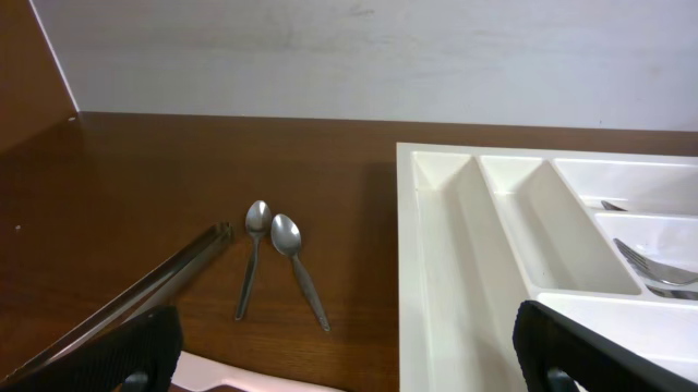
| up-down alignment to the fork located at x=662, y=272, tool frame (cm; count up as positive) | -13.4 |
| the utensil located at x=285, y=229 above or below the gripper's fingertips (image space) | above |
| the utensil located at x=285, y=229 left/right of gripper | left |
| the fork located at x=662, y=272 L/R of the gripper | right |
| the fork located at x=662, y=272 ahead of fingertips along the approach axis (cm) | 19.1 |
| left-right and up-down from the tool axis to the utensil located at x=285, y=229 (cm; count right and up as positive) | [-6.4, -10.9] |
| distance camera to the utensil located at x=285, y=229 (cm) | 34.7 |
